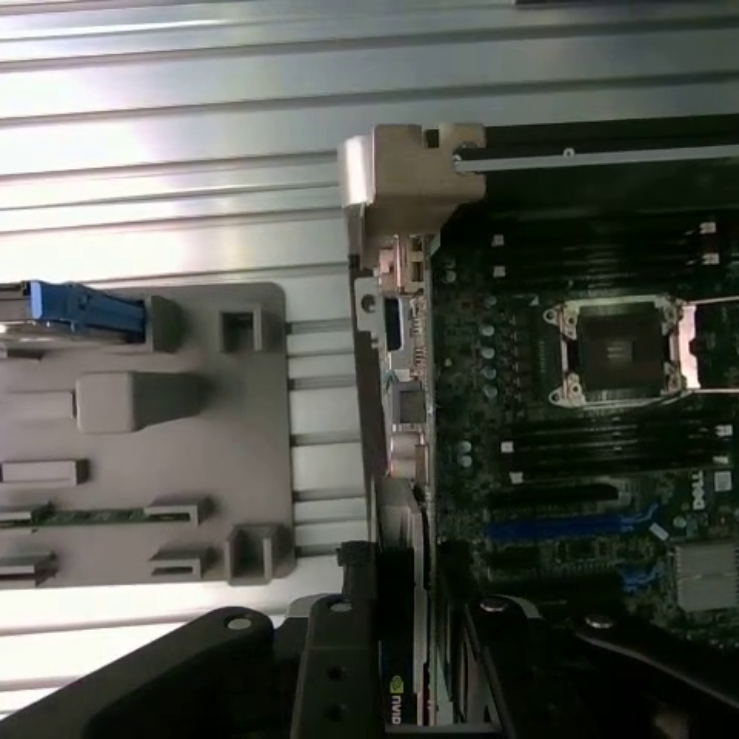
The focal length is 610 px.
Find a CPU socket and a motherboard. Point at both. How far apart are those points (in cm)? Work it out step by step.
CPU socket: pixel (619, 342), depth ≈ 41.3 cm
Motherboard: pixel (630, 411), depth ≈ 41.4 cm
Gap in the image plane ≈ 4.8 cm
Depth gap = 41.4 - 41.3 = 0.1 cm
Straight-line distance = √(gap in the image plane² + depth gap²) = √(4.8² + 0.1²) = 4.8 cm
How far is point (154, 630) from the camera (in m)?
0.428
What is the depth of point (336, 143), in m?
0.427
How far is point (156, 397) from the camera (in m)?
0.321
